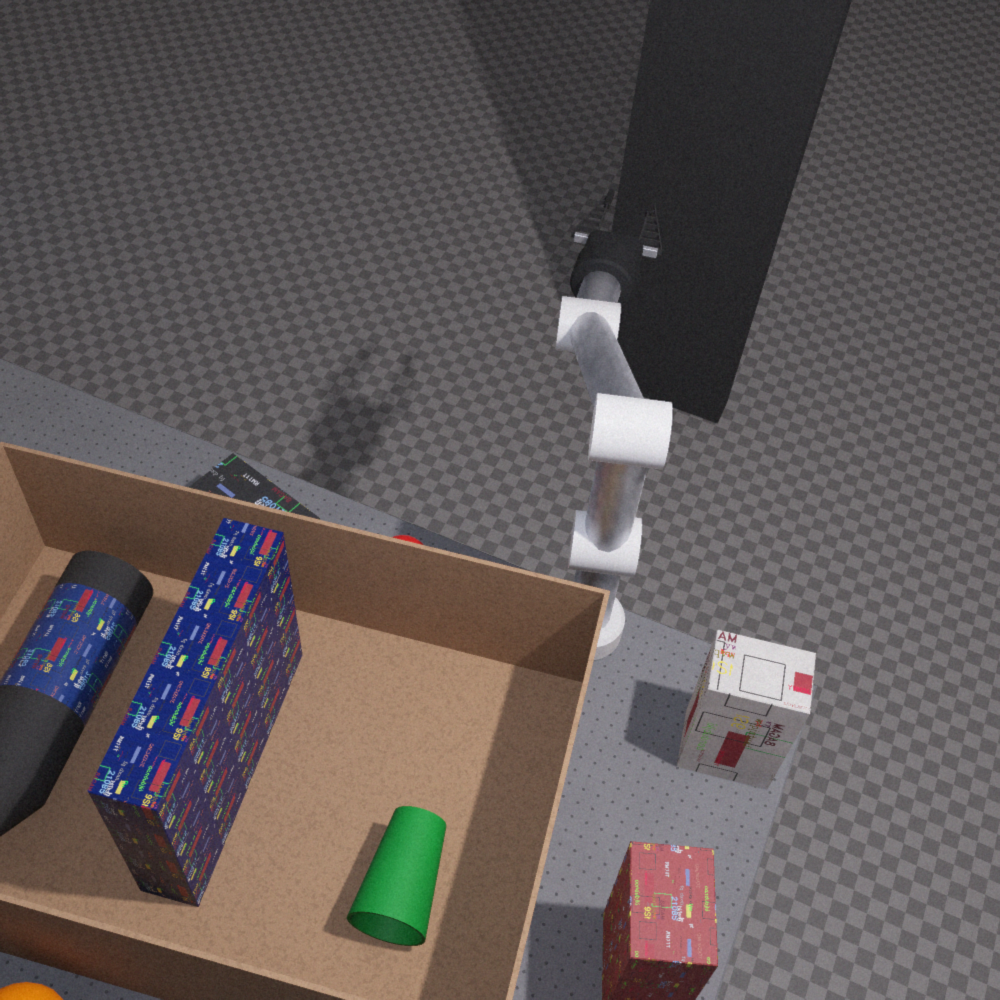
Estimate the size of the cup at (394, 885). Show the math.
True size ≈ 11.8 cm
Endpoints: (383, 940), (410, 806)
Size in pixels = √((410 − 383)² + (940 − 806)²) = 137 px
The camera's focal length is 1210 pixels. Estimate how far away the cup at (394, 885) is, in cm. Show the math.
Distance = focal length × true size / size in pixels = 1210 × 11.8 / 137 = 104.2 cm
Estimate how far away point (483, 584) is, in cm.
113.7
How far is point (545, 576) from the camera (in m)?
1.106
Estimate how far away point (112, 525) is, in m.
1.225
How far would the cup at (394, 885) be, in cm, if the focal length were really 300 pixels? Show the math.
Distance = focal length × true size / size in pixels = 300 × 11.8 / 137 = 25.8 cm
